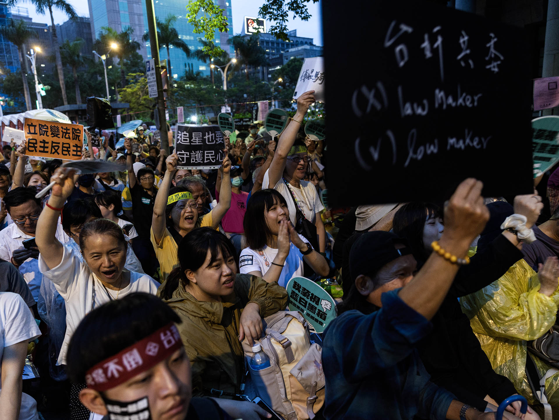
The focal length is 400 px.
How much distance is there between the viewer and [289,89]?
62.2 metres

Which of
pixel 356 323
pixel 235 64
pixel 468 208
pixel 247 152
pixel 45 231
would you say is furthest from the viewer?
pixel 235 64

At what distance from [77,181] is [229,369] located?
484cm

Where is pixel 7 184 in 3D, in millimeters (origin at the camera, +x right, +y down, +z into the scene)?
(-3705, -343, 5355)

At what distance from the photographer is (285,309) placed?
274cm

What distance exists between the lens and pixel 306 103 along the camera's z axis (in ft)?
11.4

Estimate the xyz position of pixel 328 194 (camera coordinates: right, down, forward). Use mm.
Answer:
(147, -45, 1200)

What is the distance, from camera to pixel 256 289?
267 centimetres

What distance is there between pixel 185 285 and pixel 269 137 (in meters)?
12.7

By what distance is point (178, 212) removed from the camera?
407 cm

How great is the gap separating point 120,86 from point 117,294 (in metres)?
64.9

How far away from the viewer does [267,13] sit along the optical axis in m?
9.60

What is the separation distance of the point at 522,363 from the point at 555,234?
1.29 m

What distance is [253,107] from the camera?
22.0 metres

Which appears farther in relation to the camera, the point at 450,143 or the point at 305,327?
the point at 305,327

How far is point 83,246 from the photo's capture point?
8.75 ft

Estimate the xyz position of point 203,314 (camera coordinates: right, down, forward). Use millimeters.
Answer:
(-436, 594, 2268)

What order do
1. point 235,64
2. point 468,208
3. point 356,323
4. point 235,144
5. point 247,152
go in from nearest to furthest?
point 468,208 → point 356,323 → point 247,152 → point 235,144 → point 235,64

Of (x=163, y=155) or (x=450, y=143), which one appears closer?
(x=450, y=143)

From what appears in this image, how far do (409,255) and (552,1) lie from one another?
10.5 metres

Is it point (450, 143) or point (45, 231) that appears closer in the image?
point (450, 143)

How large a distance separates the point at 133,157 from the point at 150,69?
3200 millimetres

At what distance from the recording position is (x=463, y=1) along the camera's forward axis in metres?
11.4
